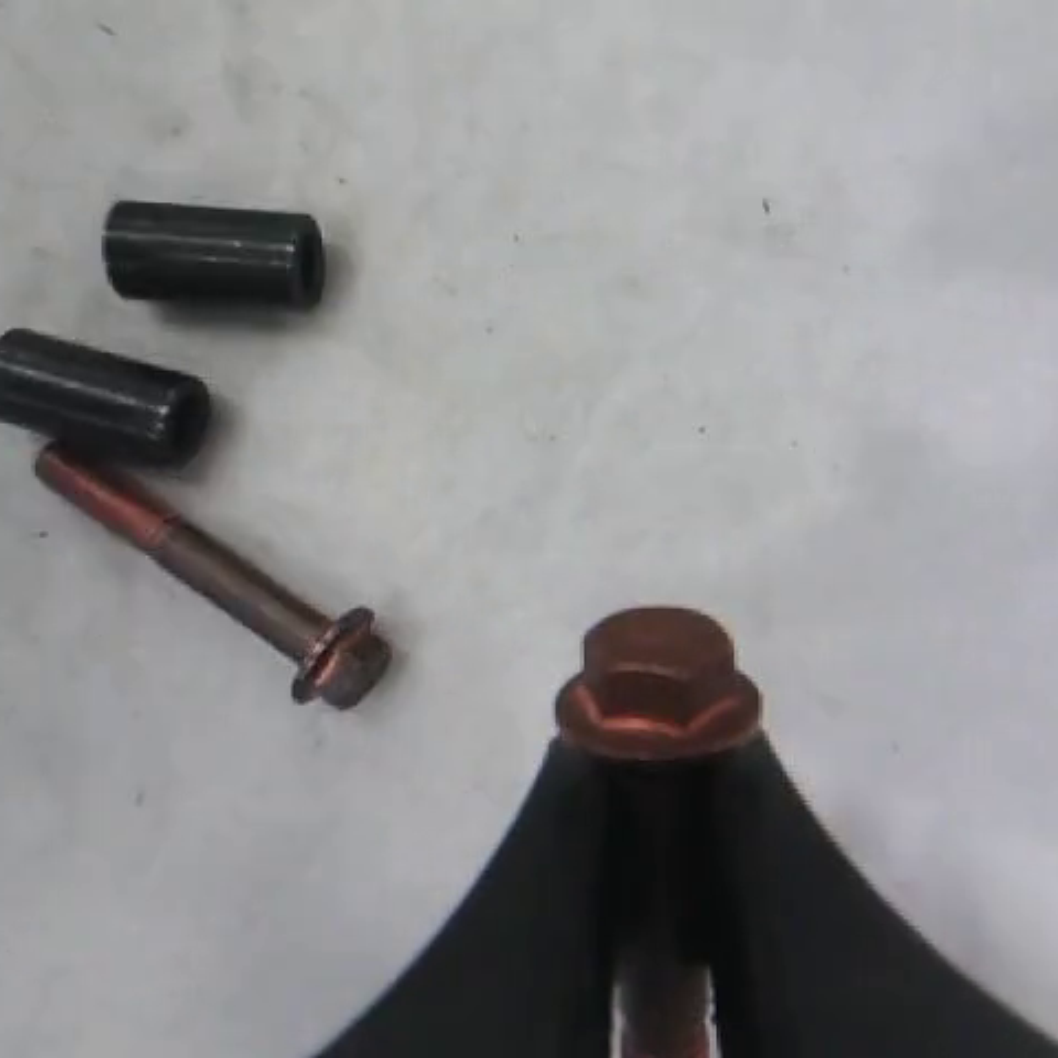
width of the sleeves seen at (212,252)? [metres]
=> 0.016m
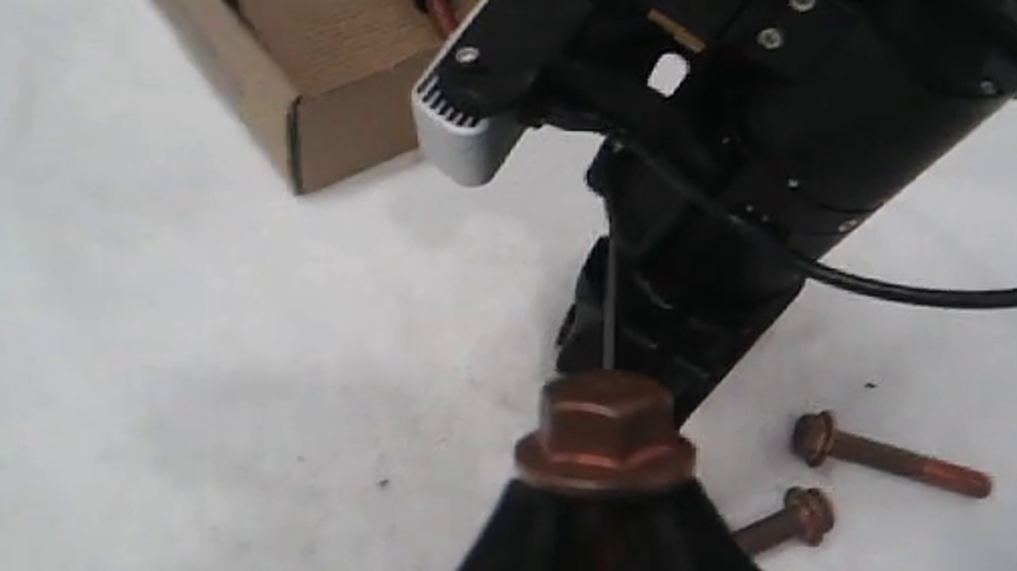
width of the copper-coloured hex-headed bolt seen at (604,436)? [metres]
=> 0.017m
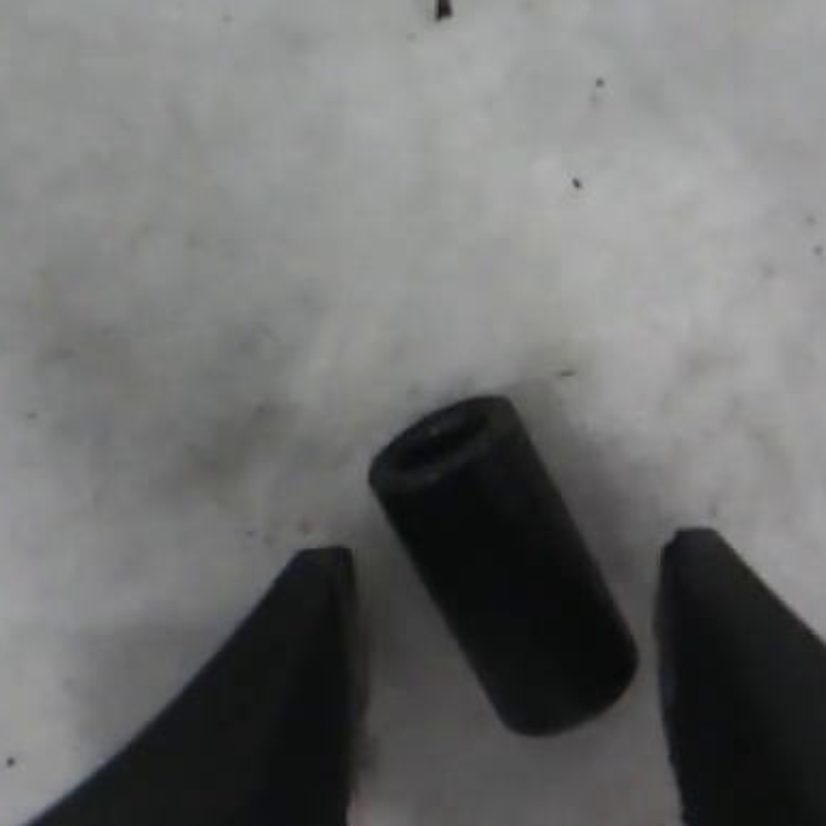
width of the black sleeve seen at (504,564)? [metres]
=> 0.018m
